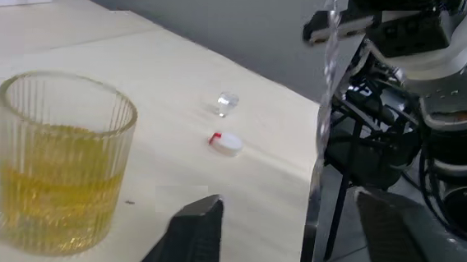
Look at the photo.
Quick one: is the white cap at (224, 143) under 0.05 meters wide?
yes
